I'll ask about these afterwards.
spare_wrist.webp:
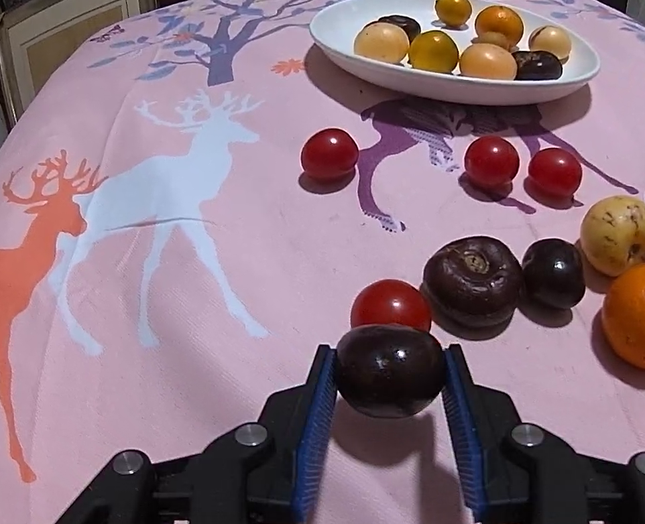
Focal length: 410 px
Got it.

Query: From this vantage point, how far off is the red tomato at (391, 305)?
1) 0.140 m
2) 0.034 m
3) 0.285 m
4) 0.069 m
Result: 1)
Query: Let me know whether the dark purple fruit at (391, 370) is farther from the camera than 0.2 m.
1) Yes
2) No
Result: 2)
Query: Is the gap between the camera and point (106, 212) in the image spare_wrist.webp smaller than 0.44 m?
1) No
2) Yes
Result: 2)
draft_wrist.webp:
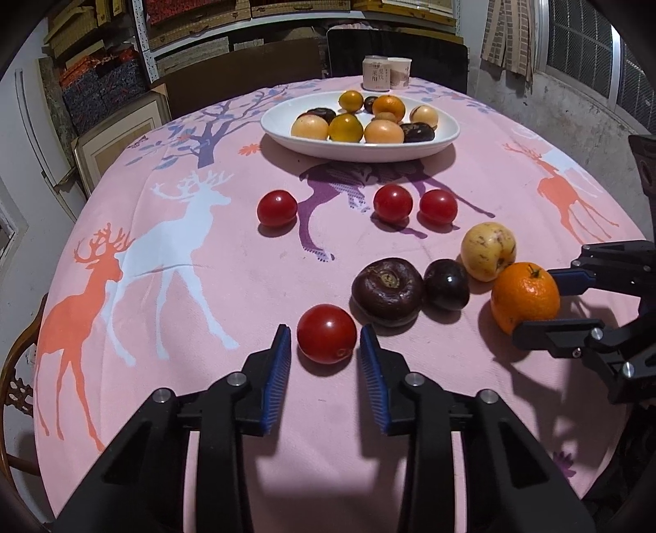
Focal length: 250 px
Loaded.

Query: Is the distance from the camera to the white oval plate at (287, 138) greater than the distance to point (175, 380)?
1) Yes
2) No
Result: 1)
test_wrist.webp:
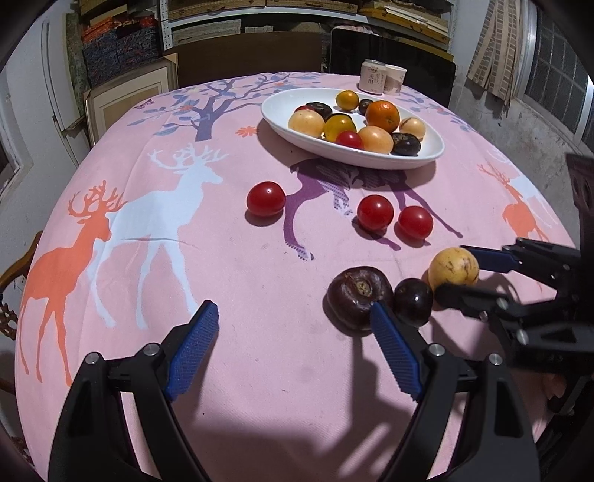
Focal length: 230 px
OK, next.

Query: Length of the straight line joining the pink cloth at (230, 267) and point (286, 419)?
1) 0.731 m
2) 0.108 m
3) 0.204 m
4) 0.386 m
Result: 2)
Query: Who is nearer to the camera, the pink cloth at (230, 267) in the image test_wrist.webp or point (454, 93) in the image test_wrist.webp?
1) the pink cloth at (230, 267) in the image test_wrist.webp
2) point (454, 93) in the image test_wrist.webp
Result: 1)
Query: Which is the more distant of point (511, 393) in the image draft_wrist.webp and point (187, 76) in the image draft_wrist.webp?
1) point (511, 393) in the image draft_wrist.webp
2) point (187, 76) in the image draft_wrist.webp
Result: 2)
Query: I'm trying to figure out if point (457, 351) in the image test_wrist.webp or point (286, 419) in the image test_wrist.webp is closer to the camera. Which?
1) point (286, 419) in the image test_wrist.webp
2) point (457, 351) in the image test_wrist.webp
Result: 1)
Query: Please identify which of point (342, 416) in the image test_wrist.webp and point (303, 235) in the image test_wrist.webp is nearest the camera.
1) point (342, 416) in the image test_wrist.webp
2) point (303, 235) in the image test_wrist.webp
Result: 1)
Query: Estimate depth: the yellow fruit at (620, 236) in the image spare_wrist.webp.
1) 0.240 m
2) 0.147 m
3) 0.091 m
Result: 2)
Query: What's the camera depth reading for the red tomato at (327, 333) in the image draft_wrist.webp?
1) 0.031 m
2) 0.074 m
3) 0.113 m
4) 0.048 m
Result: 3)
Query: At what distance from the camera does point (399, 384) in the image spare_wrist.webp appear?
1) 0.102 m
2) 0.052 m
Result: 1)
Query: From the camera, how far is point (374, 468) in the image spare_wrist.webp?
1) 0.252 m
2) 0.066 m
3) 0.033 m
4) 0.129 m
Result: 4)
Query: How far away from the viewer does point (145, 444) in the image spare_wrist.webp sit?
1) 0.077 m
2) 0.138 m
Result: 2)
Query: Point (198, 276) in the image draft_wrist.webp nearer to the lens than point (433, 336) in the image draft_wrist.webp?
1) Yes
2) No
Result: 2)
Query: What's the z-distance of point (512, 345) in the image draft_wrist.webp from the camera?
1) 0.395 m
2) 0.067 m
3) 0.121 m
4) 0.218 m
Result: 3)
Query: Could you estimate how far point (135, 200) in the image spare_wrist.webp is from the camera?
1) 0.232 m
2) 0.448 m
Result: 1)
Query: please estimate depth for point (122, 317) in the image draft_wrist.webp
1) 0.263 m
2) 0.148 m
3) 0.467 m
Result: 2)
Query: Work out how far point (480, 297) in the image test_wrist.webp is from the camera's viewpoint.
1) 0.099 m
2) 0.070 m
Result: 1)
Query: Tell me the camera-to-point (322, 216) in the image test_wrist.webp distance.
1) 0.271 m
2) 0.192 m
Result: 2)
